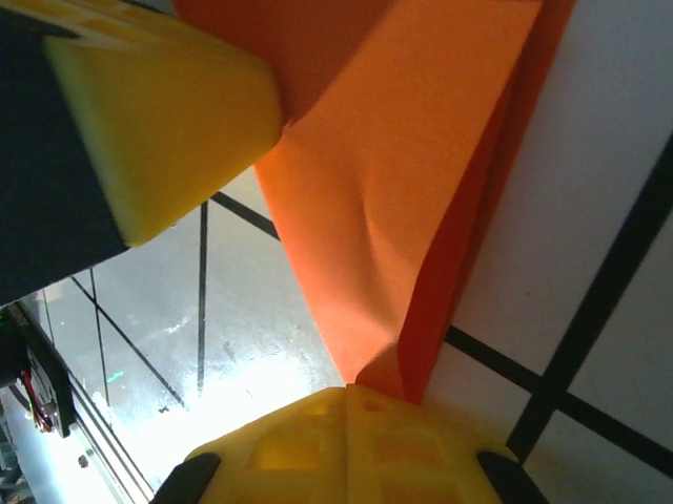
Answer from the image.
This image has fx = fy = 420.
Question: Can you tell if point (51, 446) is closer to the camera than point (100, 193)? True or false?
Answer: false

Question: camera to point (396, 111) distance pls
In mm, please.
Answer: about 69 mm

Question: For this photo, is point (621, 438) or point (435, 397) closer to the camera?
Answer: point (621, 438)

